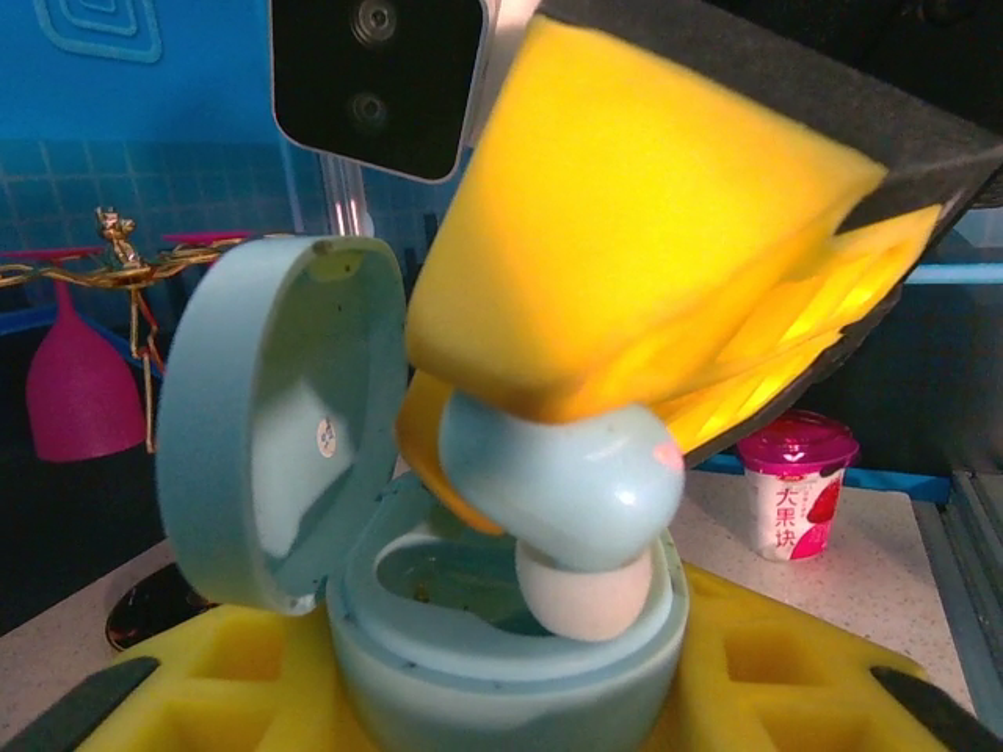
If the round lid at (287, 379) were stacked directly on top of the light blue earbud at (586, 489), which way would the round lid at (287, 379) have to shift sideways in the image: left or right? right
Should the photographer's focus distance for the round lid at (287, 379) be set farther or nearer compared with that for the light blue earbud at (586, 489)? farther
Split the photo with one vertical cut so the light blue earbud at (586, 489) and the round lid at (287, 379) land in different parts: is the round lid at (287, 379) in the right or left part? left
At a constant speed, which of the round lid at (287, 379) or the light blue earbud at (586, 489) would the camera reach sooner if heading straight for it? the light blue earbud
